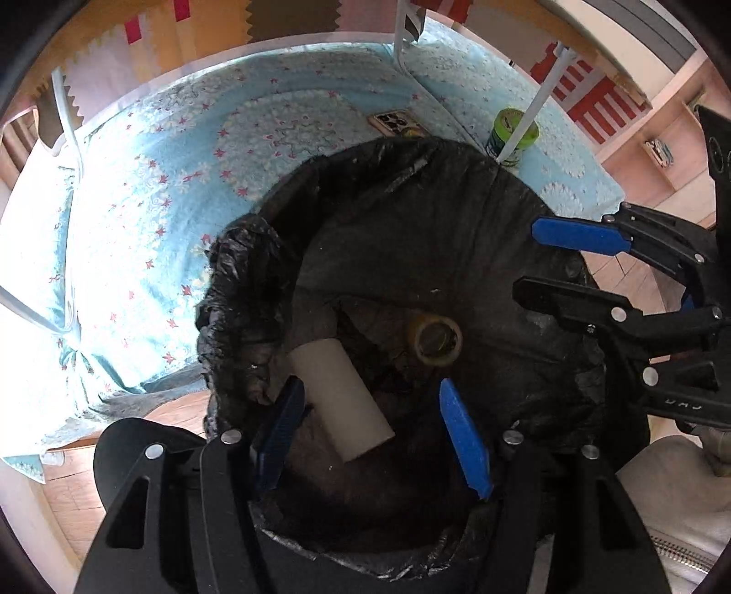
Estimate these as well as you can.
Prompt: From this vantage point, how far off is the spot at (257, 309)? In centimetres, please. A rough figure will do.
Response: around 11cm

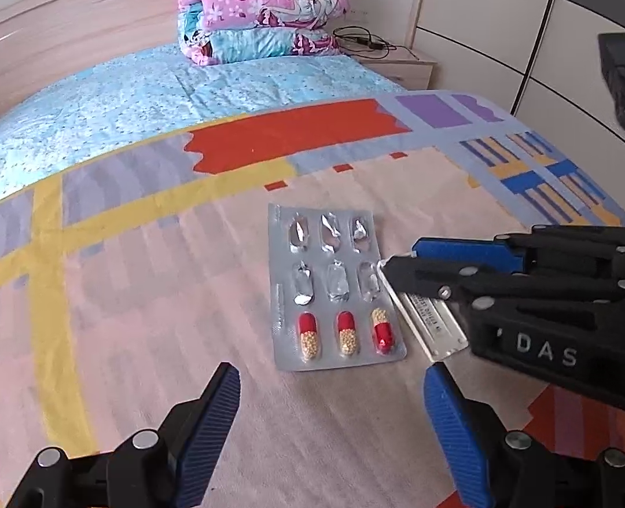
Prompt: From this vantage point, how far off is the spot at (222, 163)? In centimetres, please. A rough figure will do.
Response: around 23cm

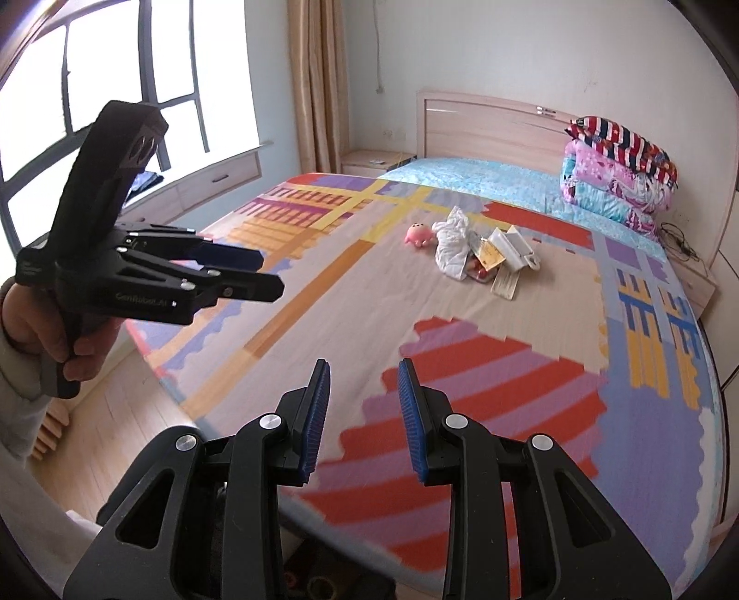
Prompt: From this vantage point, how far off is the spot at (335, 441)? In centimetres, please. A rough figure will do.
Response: around 17cm

